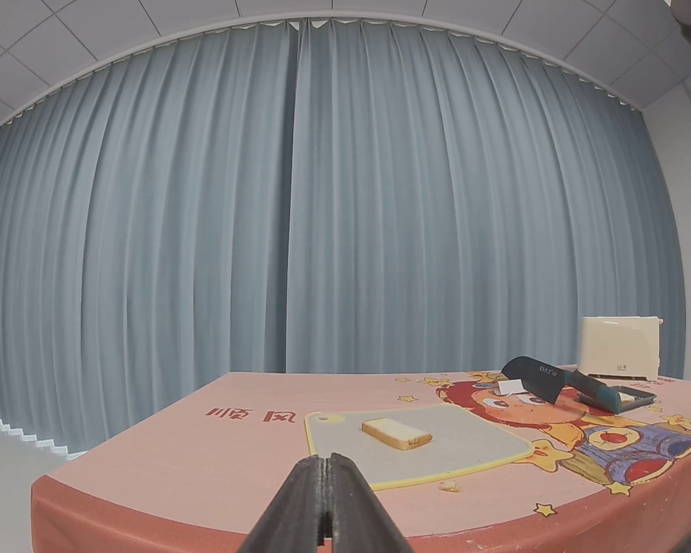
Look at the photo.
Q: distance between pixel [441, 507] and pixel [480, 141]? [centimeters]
Taking depth into account, pixel [441, 507] and pixel [480, 141] are 171 centimeters apart.
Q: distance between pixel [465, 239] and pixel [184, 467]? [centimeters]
Taking depth into account, pixel [465, 239] and pixel [184, 467] are 139 centimeters apart.
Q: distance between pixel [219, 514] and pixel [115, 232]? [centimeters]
Taking depth into account, pixel [219, 514] and pixel [115, 232] are 163 centimeters apart.
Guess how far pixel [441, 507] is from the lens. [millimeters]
The distance between the lens and pixel [441, 507] is 166 millimeters.
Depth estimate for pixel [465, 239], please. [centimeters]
Pixel [465, 239] appears at a camera distance of 131 centimeters.
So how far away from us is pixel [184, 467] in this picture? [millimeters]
Along the camera's viewing axis, pixel [184, 467] is 200 millimeters out.
